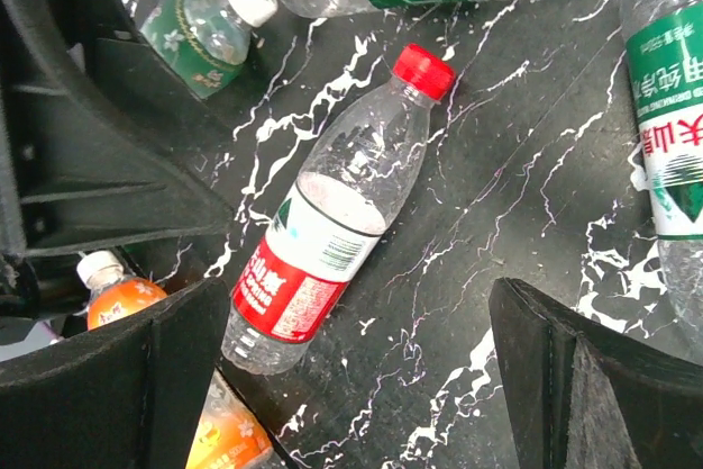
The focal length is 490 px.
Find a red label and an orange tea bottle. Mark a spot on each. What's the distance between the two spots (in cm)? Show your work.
Red label: at (283, 298), depth: about 29.0 cm
Orange tea bottle: at (124, 292), depth: about 38.0 cm
Gap across the image: about 14.4 cm
Depth gap = 38.0 - 29.0 = 9.0 cm
Distance = sqrt(gap across the image^2 + depth gap^2) = sqrt(14.4^2 + 9.0^2) = 17.0 cm
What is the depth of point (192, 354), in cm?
12.1
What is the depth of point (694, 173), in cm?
19.3
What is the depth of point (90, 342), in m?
0.091
